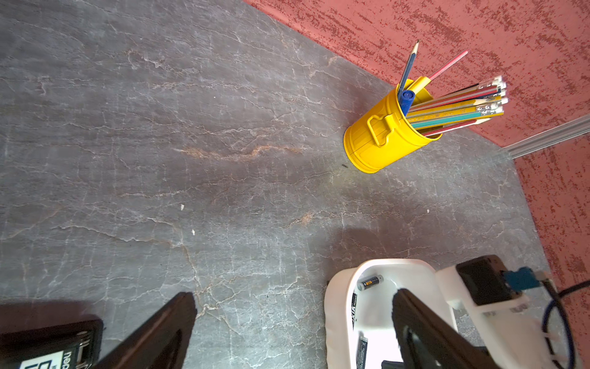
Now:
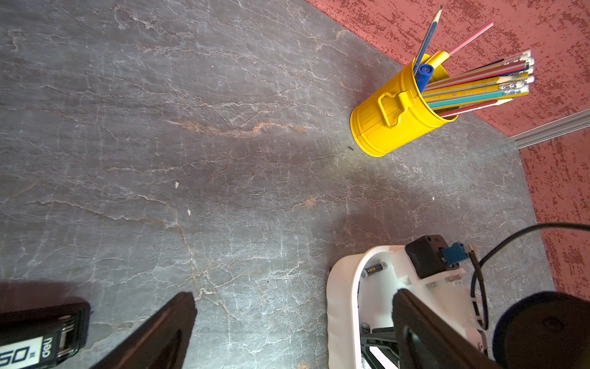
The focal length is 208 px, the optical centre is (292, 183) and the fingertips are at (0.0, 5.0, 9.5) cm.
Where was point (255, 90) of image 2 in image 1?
[254, 116]
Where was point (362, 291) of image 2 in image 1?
[359, 305]
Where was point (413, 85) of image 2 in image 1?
[397, 108]
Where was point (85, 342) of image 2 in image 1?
[98, 357]
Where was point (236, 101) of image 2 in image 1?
[236, 127]
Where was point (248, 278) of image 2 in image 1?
[248, 293]
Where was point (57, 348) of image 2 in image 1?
[75, 362]
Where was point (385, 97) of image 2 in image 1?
[373, 119]
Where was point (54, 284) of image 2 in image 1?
[71, 303]
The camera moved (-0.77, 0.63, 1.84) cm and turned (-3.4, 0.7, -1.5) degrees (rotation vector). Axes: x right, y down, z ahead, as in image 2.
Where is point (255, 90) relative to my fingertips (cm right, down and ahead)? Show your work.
Match in image 1: (254, 116)
Lens distortion: small, but non-square pixels can throw off triangulation
Depth ≈ 28.1 cm
Right of the camera ≈ -5.0 cm
Down from the camera ≈ -11.8 cm
From the fingertips = (right, down, depth) - fingertips = (-5.0, -11.8, 28.1) - (0.0, 5.0, 9.5) = (-5.0, -16.8, 18.6) cm
Would closing now pinch that exact spot? no
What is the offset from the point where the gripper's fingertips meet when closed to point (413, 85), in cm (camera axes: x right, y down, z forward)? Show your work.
Match in image 1: (397, 108)
Lens distortion: small
Corrected for the turn = (397, 108) rotated by (3.4, -0.7, 1.5) degrees = (398, 97)
Disparity in x = 398 - 413 = -15 px
Pixels from centre = 398 - 292 = 106 px
Depth = (focal length * move right - pixels from centre * move ahead) / disparity = (208 * (-0.77) - 106 * 1.84) / (-15) = (-160.16 - 195.04) / (-15) = -355.2 / (-15) = 23.7 cm
Right of the camera ≈ 13.8 cm
Down from the camera ≈ -10.5 cm
From the fingertips = (right, down, depth) - fingertips = (13.8, -10.5, 23.7) - (0.0, 5.0, 9.5) = (13.8, -15.5, 14.2) cm
Would closing now pinch that exact spot? no
